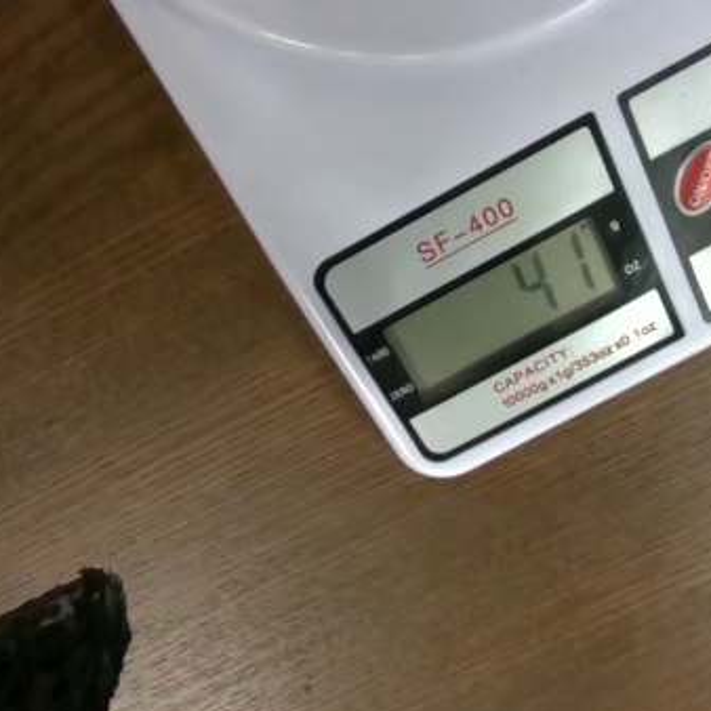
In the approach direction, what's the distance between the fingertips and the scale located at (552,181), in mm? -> 78 mm.
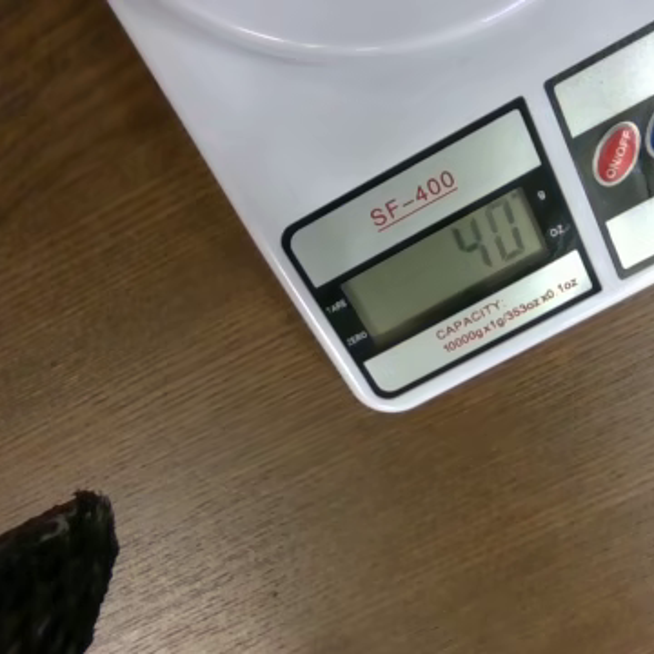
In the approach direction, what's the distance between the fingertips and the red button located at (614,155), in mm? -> 81 mm.
